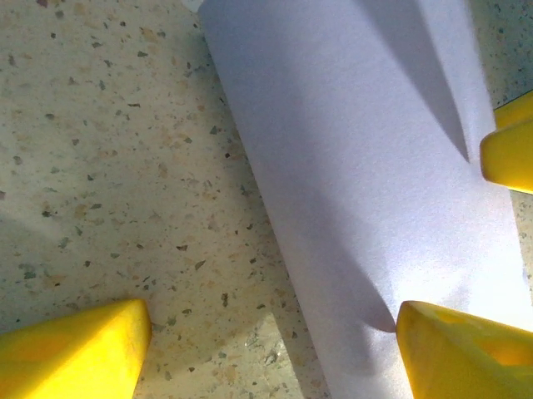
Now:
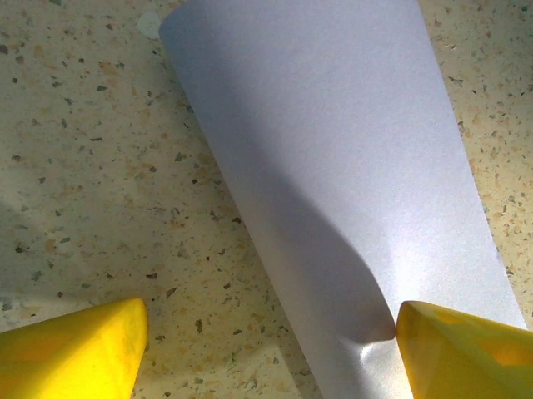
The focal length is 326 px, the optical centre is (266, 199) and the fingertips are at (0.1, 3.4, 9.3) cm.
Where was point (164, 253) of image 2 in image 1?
[195, 225]
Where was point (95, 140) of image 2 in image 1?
[132, 106]
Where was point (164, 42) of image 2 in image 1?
[204, 22]
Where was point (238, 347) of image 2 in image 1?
[261, 322]
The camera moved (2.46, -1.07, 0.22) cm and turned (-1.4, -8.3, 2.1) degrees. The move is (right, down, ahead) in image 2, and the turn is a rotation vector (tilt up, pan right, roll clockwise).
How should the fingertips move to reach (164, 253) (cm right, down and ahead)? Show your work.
In image 1: (195, 225)
Lens distortion: small
With the camera's turn undone = (195, 225) rotated by (1.4, 8.3, -2.1) degrees = (244, 218)
Disparity in x = 244 - 164 = 80 px
Pixels from centre = 244 - 266 = -22 px
Depth = (focal length * move right - pixels from centre * move ahead) / disparity = (326 * 2.46 - (-22) * 0.22) / 80 = (801.96 - (-4.84)) / 80 = 806.8 / 80 = 10.1 cm
Right of the camera = (x - centre x) * depth / focal length = (164 - 266) * 10.1 / 326 = -3.2 cm
Down from the camera = (y - centre y) * depth / focal length = (253 - 199) * 10.1 / 326 = 1.7 cm
Offset = (right, down, depth) - fingertips = (-3.2, 1.7, 10.1) - (0.1, 3.4, 9.3) = (-3.3, -1.7, 0.8) cm
Between the fingers? maybe
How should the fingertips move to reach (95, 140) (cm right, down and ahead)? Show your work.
In image 1: (132, 106)
Lens distortion: small
With the camera's turn undone = (132, 106) rotated by (1.4, 8.3, -2.1) degrees = (180, 106)
Disparity in x = 180 - 95 = 85 px
Pixels from centre = 180 - 266 = -86 px
Depth = (focal length * move right - pixels from centre * move ahead) / disparity = (326 * 2.46 - (-86) * 0.22) / 85 = (801.96 - (-18.92)) / 85 = 820.88 / 85 = 9.7 cm
Right of the camera = (x - centre x) * depth / focal length = (95 - 266) * 9.7 / 326 = -5.1 cm
Down from the camera = (y - centre y) * depth / focal length = (140 - 199) * 9.7 / 326 = -1.8 cm
Offset = (right, down, depth) - fingertips = (-5.1, -1.8, 9.7) - (0.1, 3.4, 9.3) = (-5.2, -5.2, 0.4) cm
Between the fingers? no
